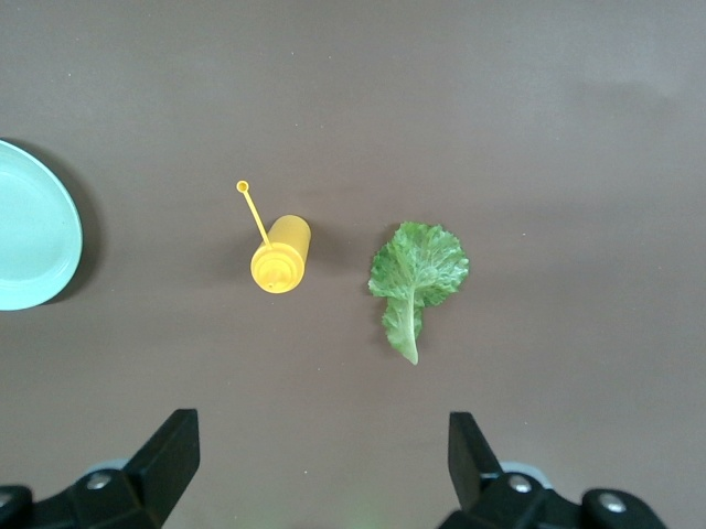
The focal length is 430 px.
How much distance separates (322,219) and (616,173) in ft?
1.18

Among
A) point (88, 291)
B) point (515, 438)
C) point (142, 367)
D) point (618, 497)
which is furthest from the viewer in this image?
point (515, 438)

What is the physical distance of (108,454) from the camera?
0.59m

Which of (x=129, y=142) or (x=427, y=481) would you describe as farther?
(x=427, y=481)

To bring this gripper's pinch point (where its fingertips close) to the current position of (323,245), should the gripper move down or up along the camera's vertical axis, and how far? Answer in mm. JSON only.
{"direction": "up", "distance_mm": 85}

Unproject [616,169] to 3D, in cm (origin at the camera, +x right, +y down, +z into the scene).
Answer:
(31.4, -11.7, 51.1)

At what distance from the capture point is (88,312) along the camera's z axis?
0.53m

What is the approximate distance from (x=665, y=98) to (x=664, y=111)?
1.5 centimetres

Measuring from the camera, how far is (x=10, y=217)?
485mm

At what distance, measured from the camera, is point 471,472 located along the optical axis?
0.12m

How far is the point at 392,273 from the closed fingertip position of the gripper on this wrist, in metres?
0.37

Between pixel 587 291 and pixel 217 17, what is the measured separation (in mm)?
547

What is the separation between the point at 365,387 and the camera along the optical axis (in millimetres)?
580

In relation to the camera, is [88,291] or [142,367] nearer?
[88,291]

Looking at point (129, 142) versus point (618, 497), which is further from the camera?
point (129, 142)

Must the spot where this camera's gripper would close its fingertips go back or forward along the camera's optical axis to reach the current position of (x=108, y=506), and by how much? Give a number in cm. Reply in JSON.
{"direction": "back", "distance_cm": 6.8}

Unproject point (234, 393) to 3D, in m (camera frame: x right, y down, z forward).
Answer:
(-0.163, 0.172, 0.572)

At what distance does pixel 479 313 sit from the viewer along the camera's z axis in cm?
55.8

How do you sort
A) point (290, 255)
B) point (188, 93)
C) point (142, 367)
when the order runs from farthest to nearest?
point (142, 367) > point (188, 93) > point (290, 255)

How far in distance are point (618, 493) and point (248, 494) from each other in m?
0.64

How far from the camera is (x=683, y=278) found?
0.56 metres

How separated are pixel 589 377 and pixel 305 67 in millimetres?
550

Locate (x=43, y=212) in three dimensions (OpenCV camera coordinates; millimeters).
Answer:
(-358, -62, 485)

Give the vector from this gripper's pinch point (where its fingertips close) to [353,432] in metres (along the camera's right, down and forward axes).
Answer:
(0.008, 0.175, 0.437)

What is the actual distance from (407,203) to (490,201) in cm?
10.1

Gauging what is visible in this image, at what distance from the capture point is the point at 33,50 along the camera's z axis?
1.451 feet

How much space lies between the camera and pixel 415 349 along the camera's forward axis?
519 mm
